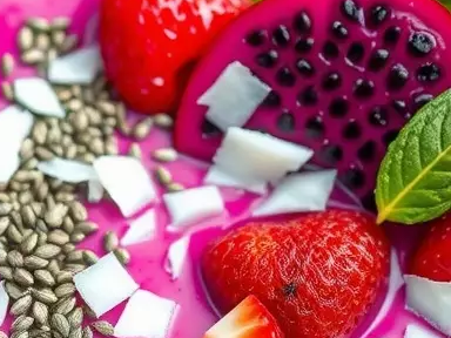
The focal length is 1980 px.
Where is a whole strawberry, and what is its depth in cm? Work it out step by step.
Pixel: (303, 275)
Edges: (202, 270), (383, 279)
Apparent size = √((383 - 202)² + (279 - 270)²) = 181 px
Real size ≈ 3.0 cm
Distance = focal length · real size / apparent size = 1980 · 3.0 / 181 = 32.8 cm
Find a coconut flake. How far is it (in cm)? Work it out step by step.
Pixel: (257, 157)
Edges: (215, 156), (310, 157)
Apparent size = √((310 - 215)² + (157 - 156)²) = 95 px
Real size ≈ 1.6 cm
Distance = focal length · real size / apparent size = 1980 · 1.6 / 95 = 33.3 cm
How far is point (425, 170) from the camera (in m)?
0.325
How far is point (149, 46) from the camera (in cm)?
34.4
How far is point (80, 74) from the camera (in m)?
0.353
